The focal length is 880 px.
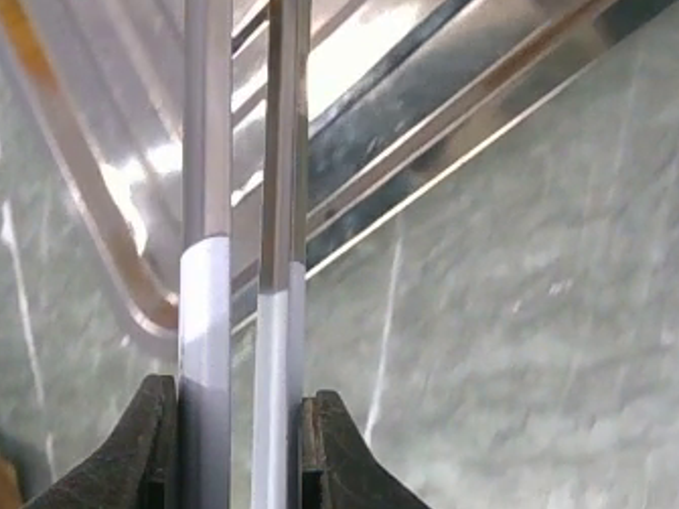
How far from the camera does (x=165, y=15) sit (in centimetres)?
33.4

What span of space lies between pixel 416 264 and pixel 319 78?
70 millimetres

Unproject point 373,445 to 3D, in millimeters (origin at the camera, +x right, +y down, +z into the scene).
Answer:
(11, 65, 300)

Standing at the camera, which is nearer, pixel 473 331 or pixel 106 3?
pixel 473 331

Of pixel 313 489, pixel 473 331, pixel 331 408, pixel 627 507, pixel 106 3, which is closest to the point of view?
pixel 313 489

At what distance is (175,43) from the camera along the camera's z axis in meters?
0.331

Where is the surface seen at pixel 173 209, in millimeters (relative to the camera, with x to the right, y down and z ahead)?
(-65, -17, 342)

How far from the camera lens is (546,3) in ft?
0.811

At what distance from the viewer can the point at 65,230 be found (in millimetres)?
385

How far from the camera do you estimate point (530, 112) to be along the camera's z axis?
0.840 feet

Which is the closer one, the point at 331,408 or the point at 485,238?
the point at 331,408

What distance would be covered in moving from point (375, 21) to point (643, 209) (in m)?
0.101

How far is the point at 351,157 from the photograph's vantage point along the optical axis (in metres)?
0.289

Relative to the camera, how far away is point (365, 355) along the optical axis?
29.8 centimetres

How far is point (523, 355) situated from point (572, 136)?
6.5 cm

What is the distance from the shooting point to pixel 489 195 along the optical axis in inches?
10.48

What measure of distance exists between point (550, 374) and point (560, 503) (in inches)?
1.56

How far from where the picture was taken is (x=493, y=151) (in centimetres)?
26.4

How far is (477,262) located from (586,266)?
0.111ft

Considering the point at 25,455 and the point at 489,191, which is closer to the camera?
the point at 489,191

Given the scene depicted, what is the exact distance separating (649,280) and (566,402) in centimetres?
4.3

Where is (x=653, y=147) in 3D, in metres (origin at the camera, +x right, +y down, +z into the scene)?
(0.082, -0.028, 0.237)

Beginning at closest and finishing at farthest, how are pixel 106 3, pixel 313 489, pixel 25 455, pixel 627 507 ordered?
pixel 313 489
pixel 627 507
pixel 106 3
pixel 25 455
